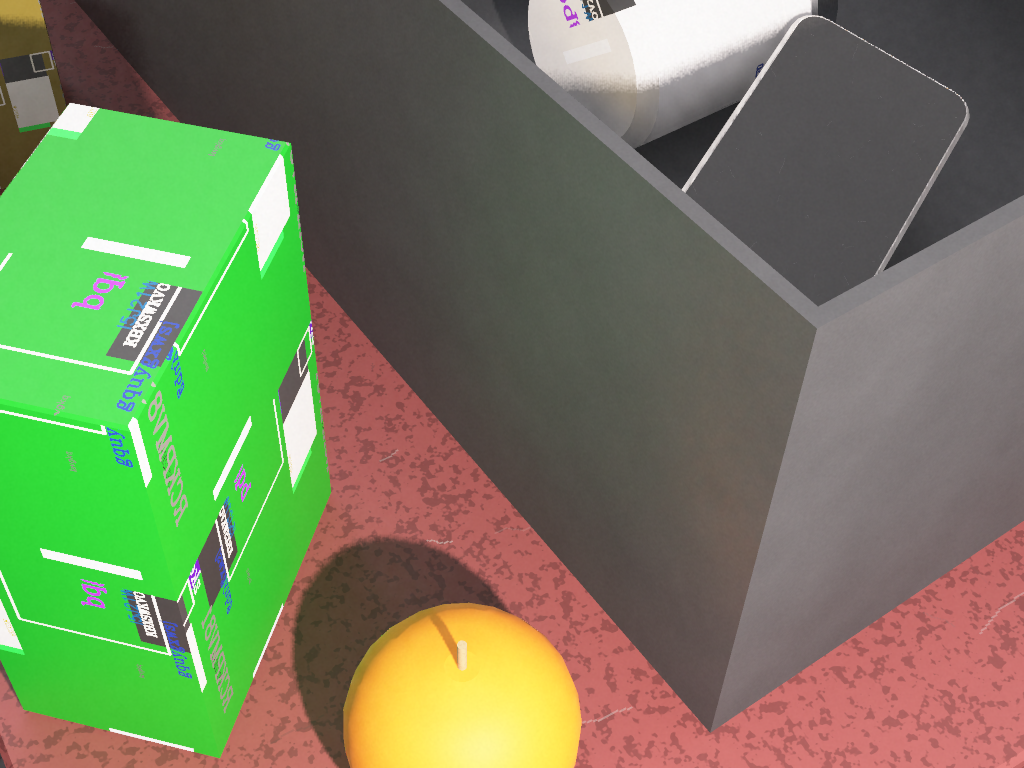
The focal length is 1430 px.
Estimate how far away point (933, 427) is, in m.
0.37
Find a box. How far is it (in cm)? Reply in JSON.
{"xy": [152, 422], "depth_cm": 31.0}
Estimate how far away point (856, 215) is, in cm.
52.1
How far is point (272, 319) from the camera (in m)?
0.38
